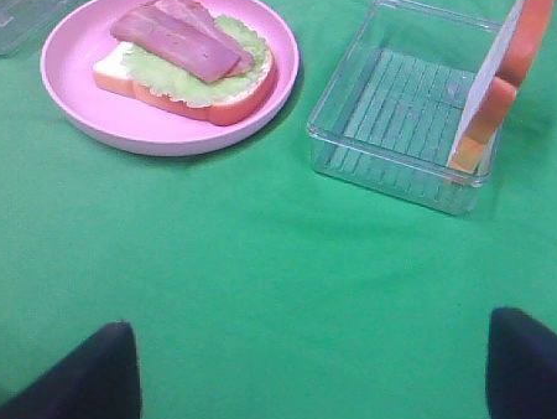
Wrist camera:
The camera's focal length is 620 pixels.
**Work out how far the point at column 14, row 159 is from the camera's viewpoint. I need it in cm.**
46.8 cm

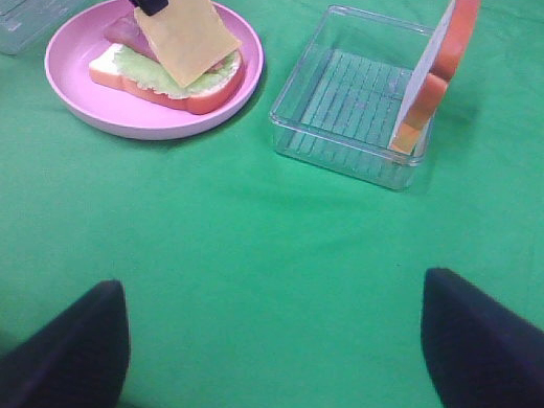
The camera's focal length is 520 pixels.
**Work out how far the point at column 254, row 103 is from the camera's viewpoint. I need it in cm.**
50.7 cm

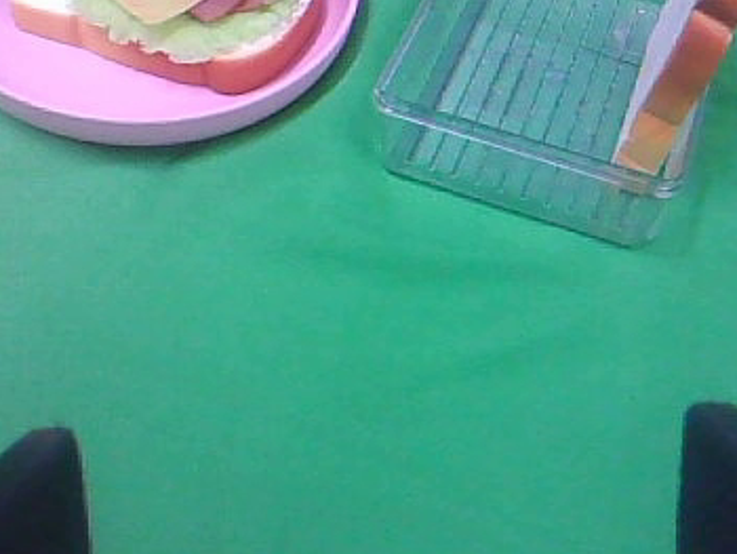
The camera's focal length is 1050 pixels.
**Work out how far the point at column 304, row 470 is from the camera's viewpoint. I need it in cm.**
37.9 cm

